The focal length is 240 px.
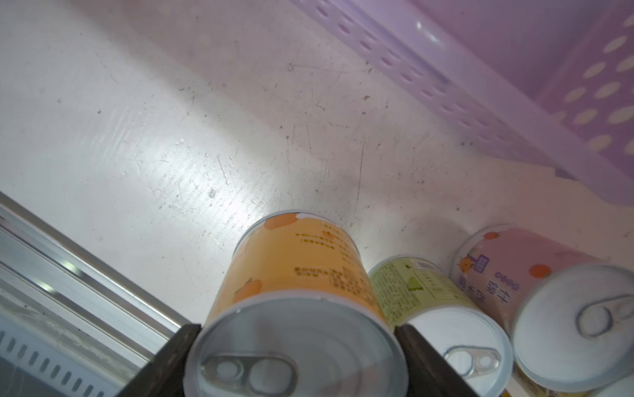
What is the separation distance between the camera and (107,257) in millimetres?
186

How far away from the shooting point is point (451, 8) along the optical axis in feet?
0.524

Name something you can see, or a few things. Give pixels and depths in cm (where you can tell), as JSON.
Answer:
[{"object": "table", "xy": [155, 135], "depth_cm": 16.8}, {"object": "green can", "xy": [417, 293], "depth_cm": 15.2}, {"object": "basket", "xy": [604, 89]}]

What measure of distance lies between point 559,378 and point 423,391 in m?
0.141

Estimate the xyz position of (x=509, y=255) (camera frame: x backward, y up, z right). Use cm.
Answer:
(-16.5, -3.4, 12.4)

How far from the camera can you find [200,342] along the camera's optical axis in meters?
0.079

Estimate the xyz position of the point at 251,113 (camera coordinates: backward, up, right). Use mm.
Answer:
(-169, 56, -46)

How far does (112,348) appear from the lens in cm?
20.3

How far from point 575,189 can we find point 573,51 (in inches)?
3.52

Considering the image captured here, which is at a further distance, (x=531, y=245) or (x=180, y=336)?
(x=531, y=245)

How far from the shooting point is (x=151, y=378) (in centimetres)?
6.5

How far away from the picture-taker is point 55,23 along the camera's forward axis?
0.493 ft

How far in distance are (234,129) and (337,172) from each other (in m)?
0.079

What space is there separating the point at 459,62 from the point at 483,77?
1.0cm

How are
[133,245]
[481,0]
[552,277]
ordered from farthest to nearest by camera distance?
[133,245] → [481,0] → [552,277]

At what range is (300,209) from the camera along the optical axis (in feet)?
0.605

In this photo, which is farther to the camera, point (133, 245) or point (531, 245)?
point (133, 245)

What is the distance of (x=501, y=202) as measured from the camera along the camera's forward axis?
0.191 m
